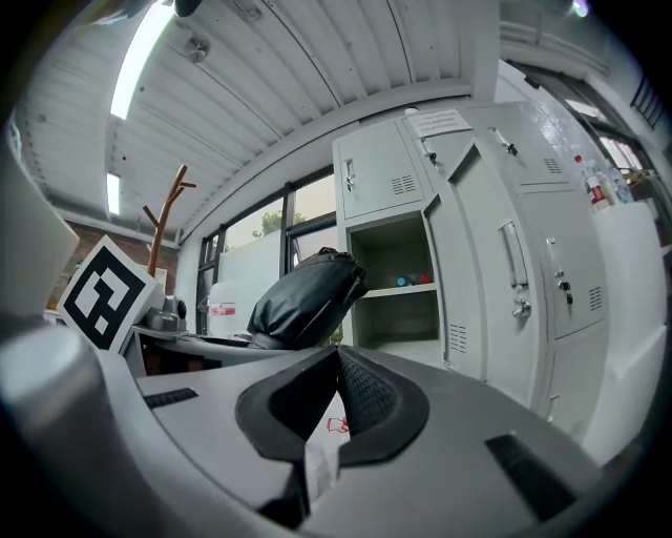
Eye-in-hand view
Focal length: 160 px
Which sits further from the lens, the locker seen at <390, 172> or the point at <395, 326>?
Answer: The point at <395, 326>
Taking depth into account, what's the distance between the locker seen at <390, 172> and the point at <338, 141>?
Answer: 338 mm
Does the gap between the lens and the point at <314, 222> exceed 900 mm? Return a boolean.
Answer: True
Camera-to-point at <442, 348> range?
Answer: 331 mm
